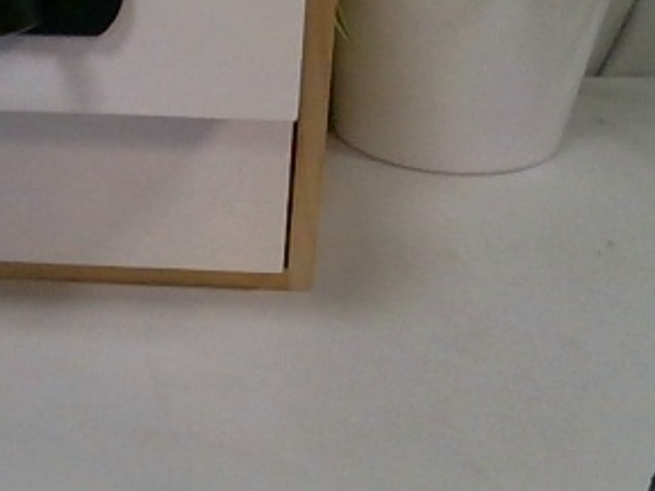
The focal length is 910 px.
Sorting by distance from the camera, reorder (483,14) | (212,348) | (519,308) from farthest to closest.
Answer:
1. (483,14)
2. (519,308)
3. (212,348)

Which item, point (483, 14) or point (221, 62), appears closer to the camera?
point (221, 62)

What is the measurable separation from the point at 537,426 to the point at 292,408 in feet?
0.299

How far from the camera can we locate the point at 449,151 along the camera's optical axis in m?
0.539

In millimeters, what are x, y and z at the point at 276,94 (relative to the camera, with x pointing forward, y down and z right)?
(280, -46, -16)

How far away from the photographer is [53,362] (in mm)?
353

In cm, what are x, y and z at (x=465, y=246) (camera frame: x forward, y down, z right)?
(47.1, 0.1, 6.7)

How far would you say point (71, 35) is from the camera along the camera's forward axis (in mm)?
264

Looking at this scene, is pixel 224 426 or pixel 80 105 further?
pixel 224 426

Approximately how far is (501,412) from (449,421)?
2.2 cm

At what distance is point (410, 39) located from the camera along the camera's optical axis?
50.0 cm

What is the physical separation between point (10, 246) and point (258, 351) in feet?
0.404

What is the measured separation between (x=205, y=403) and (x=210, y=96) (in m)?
0.124

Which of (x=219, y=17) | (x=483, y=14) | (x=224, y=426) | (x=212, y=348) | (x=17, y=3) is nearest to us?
(x=17, y=3)

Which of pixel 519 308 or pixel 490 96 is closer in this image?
pixel 519 308

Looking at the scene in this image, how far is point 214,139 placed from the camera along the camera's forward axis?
0.375 meters

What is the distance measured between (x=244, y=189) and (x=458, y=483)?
15.0cm

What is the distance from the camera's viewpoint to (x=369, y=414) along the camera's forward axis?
34.5 centimetres

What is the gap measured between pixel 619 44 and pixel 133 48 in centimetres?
51.8

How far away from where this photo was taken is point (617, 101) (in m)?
0.683

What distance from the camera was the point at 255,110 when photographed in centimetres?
28.3

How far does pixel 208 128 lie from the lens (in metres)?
0.372

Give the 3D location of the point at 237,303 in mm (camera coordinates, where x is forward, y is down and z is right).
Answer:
(405, 26, -41)
